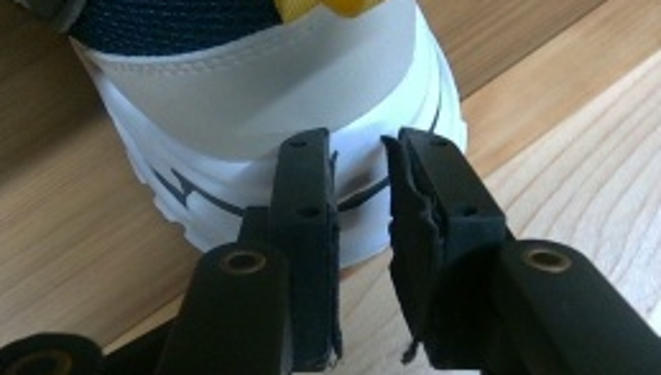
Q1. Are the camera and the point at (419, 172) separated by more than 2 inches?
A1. Yes.

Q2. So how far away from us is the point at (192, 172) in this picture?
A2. Roughly 133 millimetres from the viewpoint.

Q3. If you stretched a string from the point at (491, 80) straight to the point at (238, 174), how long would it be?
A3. Around 82 millimetres, point to point.

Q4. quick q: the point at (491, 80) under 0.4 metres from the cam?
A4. Yes.

